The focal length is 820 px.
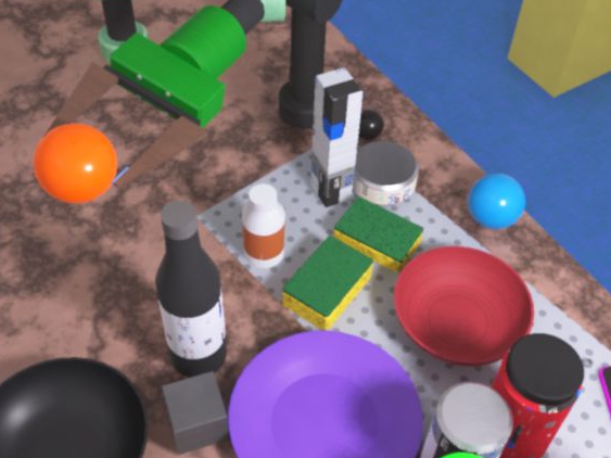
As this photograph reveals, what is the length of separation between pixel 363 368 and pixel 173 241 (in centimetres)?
26.7

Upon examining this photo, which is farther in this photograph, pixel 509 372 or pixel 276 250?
pixel 276 250

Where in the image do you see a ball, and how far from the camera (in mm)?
[496,201], 945 mm

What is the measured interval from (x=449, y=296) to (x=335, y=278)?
5.28 inches

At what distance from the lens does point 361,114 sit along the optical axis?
106.1 cm

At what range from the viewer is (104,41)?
1142mm

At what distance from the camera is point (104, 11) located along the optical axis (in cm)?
111.4

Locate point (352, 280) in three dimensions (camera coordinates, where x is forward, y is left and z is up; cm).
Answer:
(89.6, -5.1, -5.6)

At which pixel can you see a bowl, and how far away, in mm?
(58, 430), 812 mm

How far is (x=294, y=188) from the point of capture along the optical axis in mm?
1026

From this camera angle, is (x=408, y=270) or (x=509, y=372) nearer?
(x=509, y=372)

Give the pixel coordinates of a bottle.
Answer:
(263, 227)

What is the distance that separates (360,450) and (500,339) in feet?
0.660

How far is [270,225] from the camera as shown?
0.892m

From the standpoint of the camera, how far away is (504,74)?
84.28 inches

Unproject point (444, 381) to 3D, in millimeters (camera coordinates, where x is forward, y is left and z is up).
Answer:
(860, -146, -160)

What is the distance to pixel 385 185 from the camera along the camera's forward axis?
98.6 centimetres

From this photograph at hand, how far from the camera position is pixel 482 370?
34.24 inches
